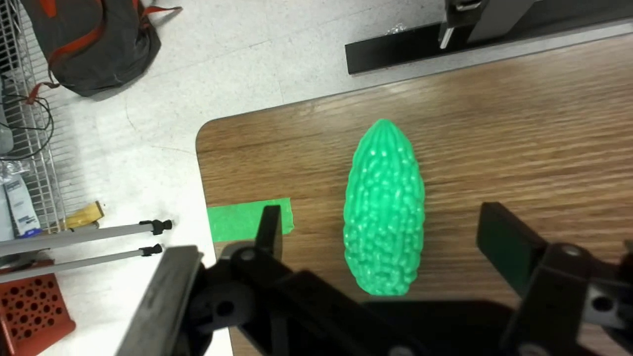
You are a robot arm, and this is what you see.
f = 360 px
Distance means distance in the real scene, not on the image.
Going straight from the spot at (173, 231) to the spot at (377, 155) covers 39.2 inches.
Between the spot at (396, 16) and the spot at (390, 183), the greater distance from the camera belongs to the spot at (396, 16).
The camera sees the spot at (513, 297) at a depth of 8.2 inches.
The estimated depth of the spot at (109, 214) from the camera is 43.7 inches.
